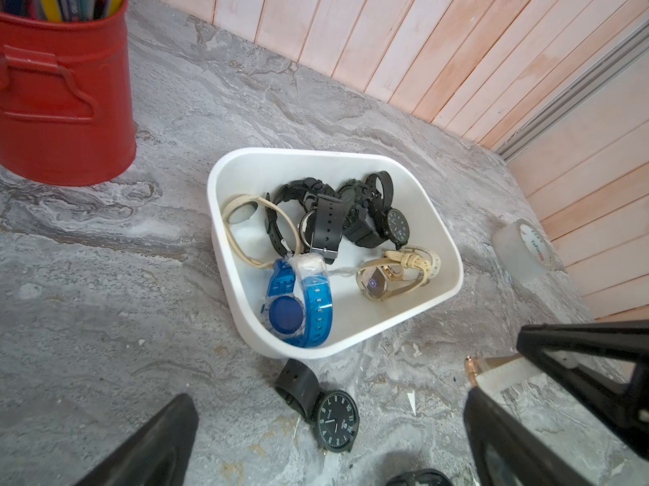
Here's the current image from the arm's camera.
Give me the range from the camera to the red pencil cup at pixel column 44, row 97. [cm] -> The camera is 15.6 cm from the red pencil cup at pixel column 44, row 97.
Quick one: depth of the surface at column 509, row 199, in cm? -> The depth is 60.5 cm.
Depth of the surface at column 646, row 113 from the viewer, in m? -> Close to 0.526 m.
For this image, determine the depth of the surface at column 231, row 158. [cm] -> I'd estimate 20.9 cm.
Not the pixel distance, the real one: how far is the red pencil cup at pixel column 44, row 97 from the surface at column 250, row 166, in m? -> Somewhere around 0.120 m.
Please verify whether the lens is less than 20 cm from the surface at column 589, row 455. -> No
